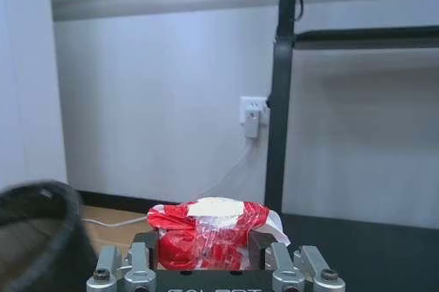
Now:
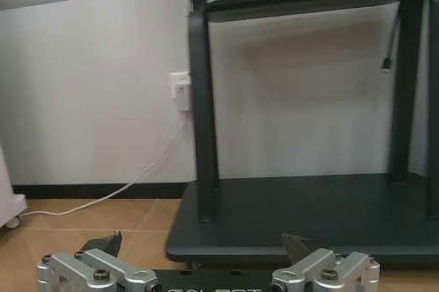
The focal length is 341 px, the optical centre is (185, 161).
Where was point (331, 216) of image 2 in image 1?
[411, 277]
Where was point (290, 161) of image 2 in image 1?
[360, 204]
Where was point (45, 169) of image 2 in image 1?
[100, 176]
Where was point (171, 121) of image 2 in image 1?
[235, 145]
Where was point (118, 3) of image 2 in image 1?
[198, 21]
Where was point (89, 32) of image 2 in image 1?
[164, 47]
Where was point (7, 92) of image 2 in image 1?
[76, 97]
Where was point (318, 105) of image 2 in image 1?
[400, 148]
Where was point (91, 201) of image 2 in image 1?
[143, 216]
